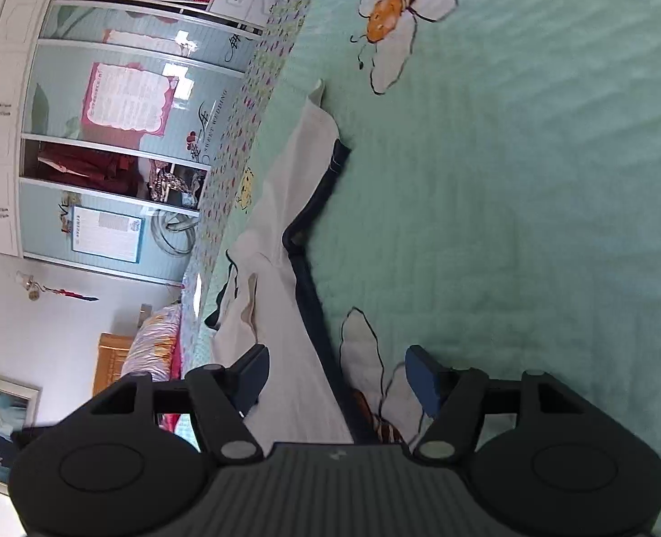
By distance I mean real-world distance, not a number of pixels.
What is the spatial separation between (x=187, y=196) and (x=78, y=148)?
3.131 feet

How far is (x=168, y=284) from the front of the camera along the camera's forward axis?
2.646 m

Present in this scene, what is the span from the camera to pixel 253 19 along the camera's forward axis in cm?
152.4

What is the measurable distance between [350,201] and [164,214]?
7.940 ft

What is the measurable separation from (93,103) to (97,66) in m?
0.259

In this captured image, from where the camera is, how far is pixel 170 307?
5.526 feet

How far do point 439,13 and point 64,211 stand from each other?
9.137 ft

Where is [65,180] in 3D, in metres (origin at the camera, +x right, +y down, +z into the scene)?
(-1.948, -0.652, 1.838)

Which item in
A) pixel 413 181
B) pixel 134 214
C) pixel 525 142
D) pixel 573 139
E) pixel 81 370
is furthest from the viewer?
pixel 134 214

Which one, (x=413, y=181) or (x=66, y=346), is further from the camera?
(x=66, y=346)

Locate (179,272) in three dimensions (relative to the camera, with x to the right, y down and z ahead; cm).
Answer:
(-126.1, 2.6, 261.1)

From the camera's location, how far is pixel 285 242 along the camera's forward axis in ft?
1.009

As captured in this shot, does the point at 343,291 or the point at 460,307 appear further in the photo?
the point at 343,291

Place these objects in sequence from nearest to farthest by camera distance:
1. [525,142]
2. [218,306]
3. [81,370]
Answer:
[525,142] → [218,306] → [81,370]

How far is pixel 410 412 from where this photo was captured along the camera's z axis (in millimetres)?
156

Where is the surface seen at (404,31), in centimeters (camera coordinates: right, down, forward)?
(5.2, -17.4, 19.7)

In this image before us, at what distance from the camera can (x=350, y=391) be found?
20.2 cm

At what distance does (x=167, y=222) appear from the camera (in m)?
2.321

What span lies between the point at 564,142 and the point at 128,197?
8.435 feet

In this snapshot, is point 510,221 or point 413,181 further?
point 413,181

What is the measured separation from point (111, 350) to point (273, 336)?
77.68 inches

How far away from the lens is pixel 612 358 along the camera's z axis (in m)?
0.072

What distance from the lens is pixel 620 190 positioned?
74 mm
